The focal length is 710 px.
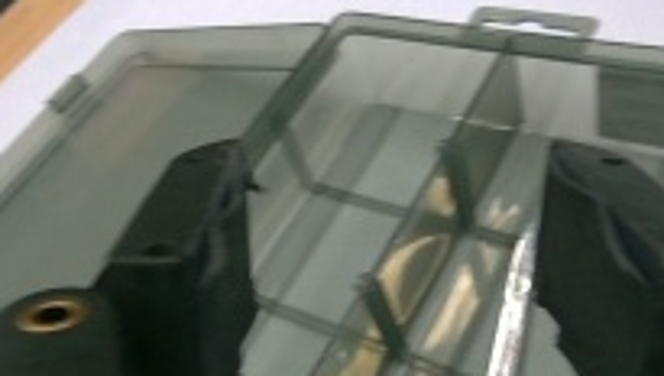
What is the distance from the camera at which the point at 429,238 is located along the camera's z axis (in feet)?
0.654

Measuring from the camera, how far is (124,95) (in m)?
0.325

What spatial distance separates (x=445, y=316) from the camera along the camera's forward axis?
0.206m

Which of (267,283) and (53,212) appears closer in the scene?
(267,283)

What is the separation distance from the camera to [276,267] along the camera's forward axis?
237mm

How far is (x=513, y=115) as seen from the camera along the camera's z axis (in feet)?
0.770

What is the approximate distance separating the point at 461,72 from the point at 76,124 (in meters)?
0.180

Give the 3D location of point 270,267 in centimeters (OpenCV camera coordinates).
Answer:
(-2.1, 2.7, 23.7)

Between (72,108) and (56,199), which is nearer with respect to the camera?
(56,199)

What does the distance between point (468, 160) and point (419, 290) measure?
41 mm

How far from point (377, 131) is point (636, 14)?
11.0cm

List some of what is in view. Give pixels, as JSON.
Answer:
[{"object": "smoky clear plastic compartment box", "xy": [150, 163]}]

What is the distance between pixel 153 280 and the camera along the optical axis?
7.9 cm

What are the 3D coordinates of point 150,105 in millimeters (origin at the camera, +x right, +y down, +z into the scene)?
(-80, -36, 316)

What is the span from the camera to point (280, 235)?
246mm

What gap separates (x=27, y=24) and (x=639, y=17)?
344 millimetres

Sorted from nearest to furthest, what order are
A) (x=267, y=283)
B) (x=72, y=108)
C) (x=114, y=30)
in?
(x=267, y=283), (x=72, y=108), (x=114, y=30)

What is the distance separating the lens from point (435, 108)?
0.262 m
